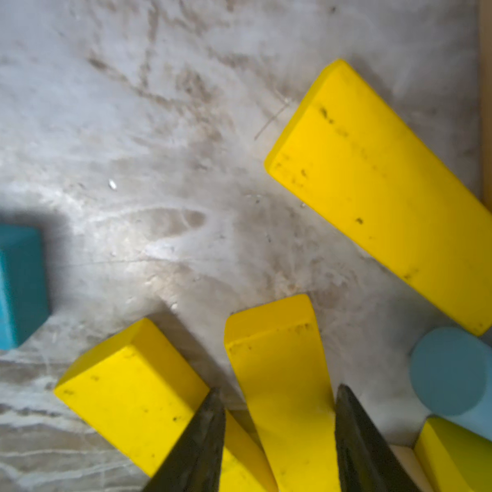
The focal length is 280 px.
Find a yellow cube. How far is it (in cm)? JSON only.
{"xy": [271, 335], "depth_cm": 8.4}
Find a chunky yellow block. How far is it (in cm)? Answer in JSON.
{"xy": [348, 158], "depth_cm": 7.0}
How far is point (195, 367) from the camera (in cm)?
10.2
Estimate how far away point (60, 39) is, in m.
0.07
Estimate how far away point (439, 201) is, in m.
0.08
